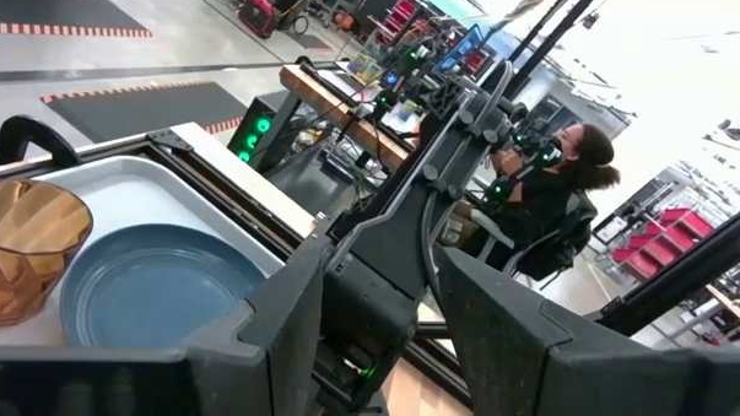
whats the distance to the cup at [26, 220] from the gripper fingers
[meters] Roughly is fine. 0.39 m
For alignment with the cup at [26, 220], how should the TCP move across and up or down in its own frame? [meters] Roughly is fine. 0.30 m left; 0.09 m down
